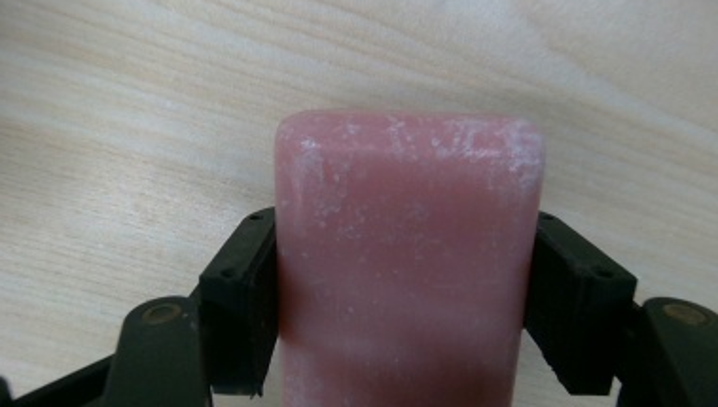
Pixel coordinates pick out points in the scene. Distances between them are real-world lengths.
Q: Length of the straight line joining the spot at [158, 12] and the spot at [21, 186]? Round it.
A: 0.06 metres.
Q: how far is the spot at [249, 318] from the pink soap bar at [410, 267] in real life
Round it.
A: 0.03 metres.
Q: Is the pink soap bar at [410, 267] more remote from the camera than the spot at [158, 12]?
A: Nope.
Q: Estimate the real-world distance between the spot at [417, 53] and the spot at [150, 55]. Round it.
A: 0.07 metres.
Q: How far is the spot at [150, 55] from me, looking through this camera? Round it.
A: 0.11 metres.
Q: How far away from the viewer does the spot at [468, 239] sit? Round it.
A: 0.07 metres.
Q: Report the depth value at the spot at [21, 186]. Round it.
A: 0.12 metres.
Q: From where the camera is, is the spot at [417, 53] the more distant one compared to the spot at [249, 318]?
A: Yep.
